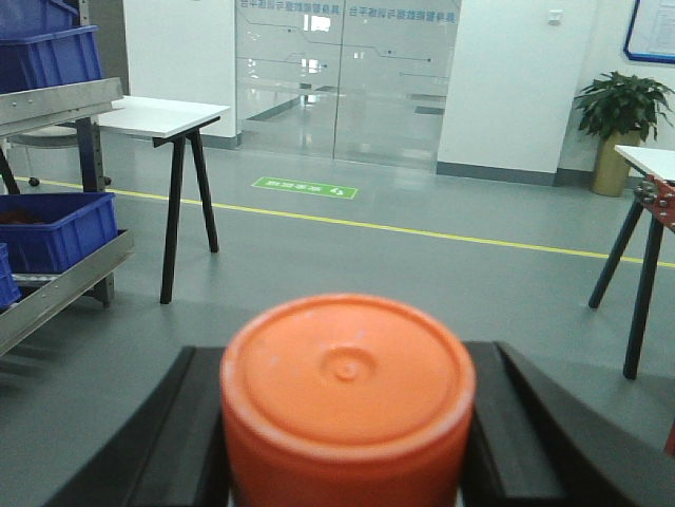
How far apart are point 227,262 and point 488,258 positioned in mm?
1407

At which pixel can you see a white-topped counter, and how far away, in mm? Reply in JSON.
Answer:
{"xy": [170, 115], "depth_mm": 2184}

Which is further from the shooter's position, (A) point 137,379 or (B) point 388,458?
(A) point 137,379

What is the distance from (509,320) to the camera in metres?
2.241

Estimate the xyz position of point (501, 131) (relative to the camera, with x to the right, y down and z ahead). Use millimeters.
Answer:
(1345, -852, 4273)

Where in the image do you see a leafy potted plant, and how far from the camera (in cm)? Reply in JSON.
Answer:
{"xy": [622, 117], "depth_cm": 396.2}

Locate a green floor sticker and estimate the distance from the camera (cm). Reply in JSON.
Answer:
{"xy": [304, 189], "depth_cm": 380.2}

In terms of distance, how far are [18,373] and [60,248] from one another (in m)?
0.458

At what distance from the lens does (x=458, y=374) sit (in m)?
0.084

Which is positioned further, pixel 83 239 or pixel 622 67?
pixel 622 67

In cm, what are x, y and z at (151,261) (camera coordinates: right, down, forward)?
(-90.6, 12.8, 252.8)

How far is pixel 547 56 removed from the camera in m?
4.054

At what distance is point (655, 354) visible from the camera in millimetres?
2072

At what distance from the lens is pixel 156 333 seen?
1.968 metres

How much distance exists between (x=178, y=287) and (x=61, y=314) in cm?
46.4

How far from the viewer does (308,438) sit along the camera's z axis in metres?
0.074

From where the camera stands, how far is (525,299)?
2436 mm

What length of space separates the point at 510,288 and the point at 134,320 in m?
1.706

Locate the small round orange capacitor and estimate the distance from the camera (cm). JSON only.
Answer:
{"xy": [347, 374], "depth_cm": 8.3}

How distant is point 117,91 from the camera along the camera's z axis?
1742mm

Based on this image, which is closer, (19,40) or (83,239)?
(19,40)
